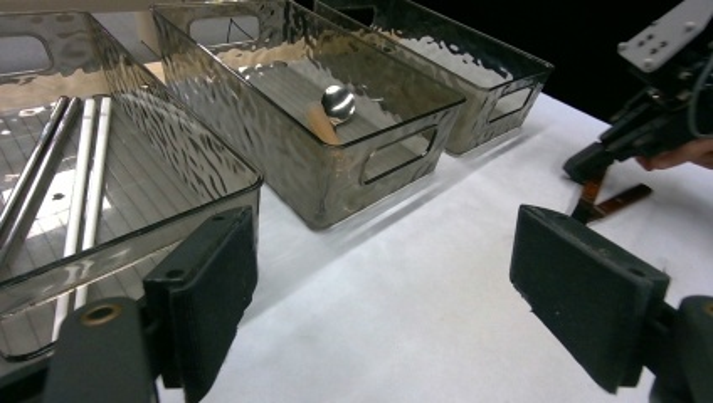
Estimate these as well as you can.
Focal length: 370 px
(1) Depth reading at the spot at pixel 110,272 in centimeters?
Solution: 14.9 cm.
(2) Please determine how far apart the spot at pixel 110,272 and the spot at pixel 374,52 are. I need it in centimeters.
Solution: 29.3 cm.
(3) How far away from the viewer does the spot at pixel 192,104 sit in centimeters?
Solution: 34.1 cm.
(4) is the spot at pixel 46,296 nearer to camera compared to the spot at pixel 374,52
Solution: Yes.
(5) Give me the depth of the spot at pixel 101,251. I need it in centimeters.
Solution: 13.8 cm.
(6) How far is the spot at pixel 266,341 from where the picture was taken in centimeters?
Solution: 20.1 cm.
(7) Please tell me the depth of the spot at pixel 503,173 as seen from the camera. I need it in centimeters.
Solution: 37.0 cm.
